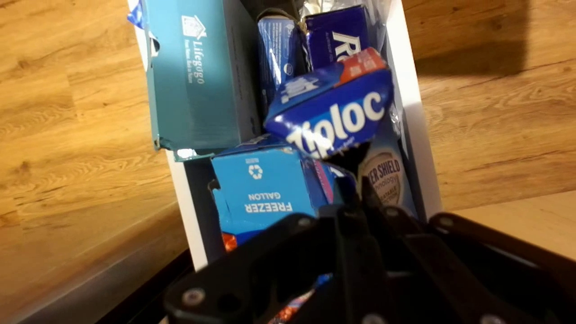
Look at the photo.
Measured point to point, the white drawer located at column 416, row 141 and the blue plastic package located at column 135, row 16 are 298 mm apart.
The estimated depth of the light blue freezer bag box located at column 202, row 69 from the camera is 313 mm.
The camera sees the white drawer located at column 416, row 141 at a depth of 307 mm.
